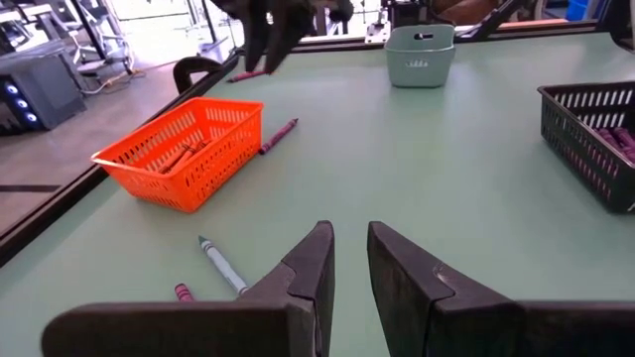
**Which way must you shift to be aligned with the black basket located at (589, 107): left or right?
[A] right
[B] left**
A

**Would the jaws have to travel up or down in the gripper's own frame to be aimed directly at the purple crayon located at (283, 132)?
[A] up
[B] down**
B

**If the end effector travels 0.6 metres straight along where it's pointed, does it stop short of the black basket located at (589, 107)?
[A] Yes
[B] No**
B

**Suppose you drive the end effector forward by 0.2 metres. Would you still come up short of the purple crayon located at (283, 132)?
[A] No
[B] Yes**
B

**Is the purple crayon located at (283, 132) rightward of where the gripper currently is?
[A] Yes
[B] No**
B

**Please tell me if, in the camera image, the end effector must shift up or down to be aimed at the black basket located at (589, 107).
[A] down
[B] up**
B

